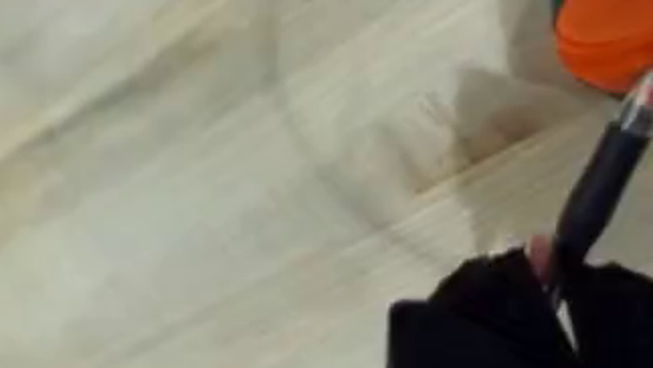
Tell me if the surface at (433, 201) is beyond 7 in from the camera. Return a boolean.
True
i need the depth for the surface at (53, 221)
About 18.3 in
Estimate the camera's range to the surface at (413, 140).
About 15.7 in
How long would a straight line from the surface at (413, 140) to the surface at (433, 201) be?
About 1.4 in
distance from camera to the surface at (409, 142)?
About 15.7 in
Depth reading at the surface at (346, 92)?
About 15.7 in
